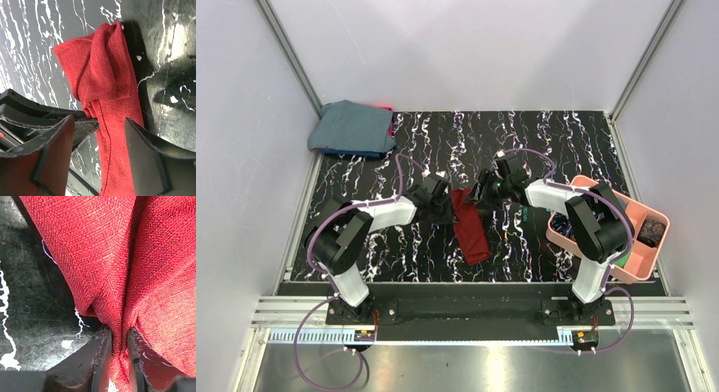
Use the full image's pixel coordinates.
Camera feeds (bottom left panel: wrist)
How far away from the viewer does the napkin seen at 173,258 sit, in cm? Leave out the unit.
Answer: 10.9
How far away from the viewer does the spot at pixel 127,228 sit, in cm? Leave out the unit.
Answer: 10.7
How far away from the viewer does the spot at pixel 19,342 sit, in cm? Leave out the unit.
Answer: 13.4
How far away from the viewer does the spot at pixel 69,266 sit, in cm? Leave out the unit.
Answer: 10.6
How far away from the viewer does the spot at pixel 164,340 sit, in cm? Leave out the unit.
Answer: 14.7
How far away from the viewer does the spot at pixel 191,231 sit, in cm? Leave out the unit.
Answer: 10.7
